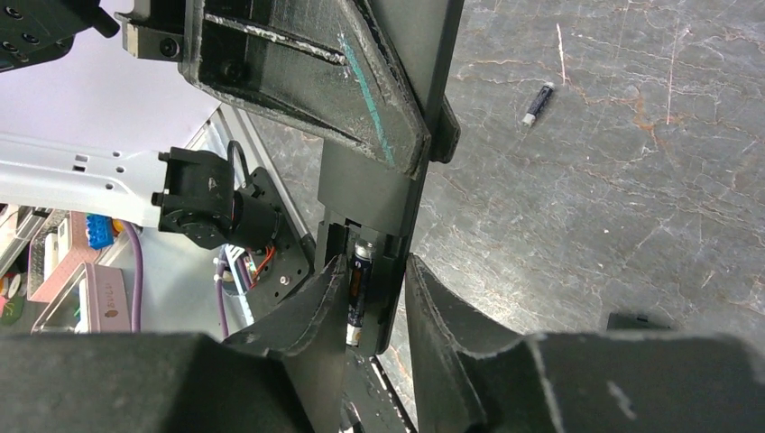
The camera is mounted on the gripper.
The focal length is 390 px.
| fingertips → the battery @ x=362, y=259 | 13 mm. |
